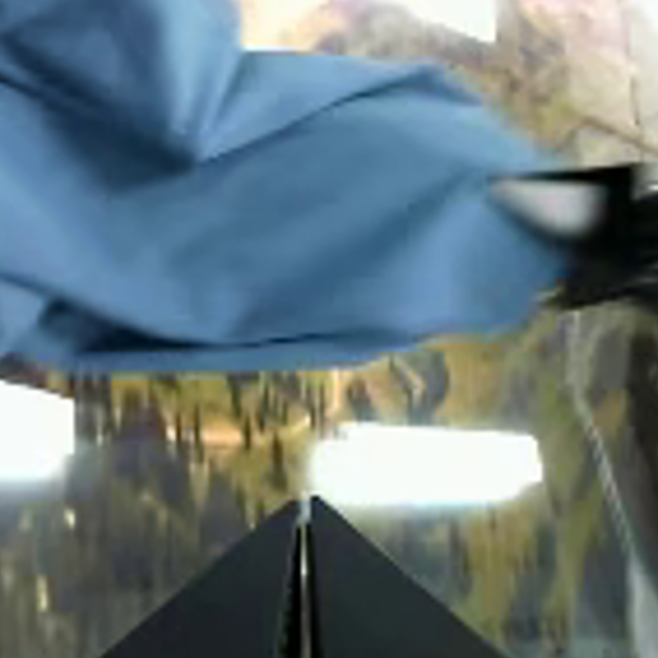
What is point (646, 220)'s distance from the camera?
0.550m

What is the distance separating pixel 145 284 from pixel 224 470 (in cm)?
10.7

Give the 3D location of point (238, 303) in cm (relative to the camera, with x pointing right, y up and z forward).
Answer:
(-4.3, 1.2, 52.8)

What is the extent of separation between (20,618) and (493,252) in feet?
0.938

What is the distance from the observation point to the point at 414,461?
66.0 cm

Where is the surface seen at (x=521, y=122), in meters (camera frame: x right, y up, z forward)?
(0.141, 0.152, 0.830)

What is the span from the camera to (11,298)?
17.89 inches

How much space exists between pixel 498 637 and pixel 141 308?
33.1 centimetres

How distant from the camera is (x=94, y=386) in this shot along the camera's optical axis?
20.00 inches

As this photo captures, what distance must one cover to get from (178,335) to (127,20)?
13.9 cm

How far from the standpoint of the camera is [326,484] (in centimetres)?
60.2

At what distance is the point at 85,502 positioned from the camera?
490 mm

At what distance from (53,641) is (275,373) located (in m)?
0.192

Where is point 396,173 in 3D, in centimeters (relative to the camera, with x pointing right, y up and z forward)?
(3.3, 7.6, 55.1)

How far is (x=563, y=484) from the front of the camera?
2.518 ft

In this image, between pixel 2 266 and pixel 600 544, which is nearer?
pixel 2 266

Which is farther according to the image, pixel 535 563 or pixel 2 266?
pixel 535 563

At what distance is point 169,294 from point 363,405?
6.65 inches

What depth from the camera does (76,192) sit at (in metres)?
0.491

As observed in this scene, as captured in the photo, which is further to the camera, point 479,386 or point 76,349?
point 479,386

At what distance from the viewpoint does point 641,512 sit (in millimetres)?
835
